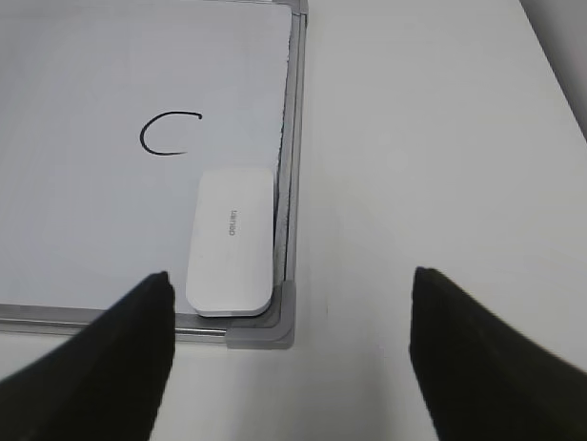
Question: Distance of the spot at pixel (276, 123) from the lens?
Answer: 0.475 meters

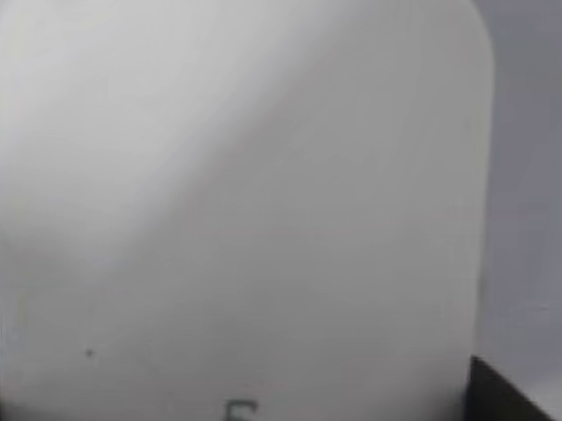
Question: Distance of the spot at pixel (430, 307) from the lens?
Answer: 0.100 meters

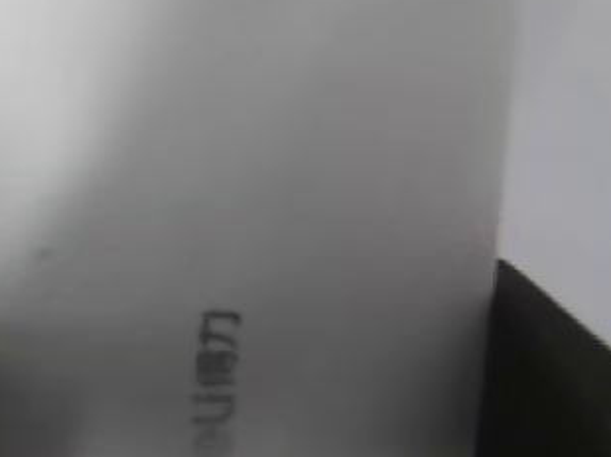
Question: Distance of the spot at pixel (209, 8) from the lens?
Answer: 0.092 meters

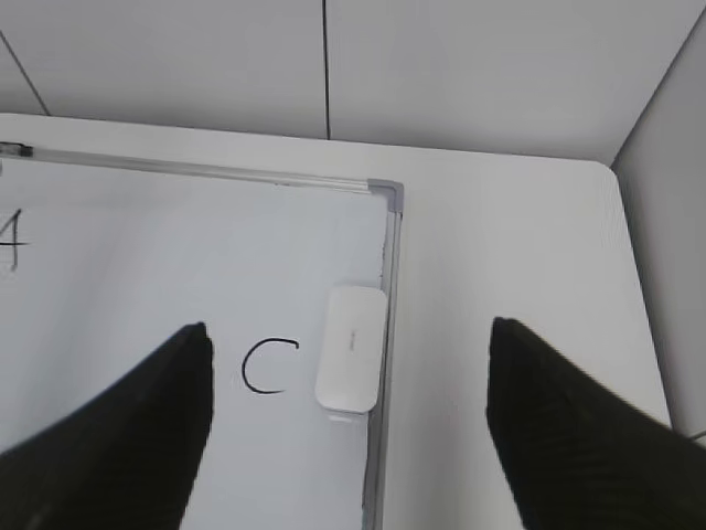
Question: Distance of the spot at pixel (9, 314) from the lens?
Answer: 0.608 meters

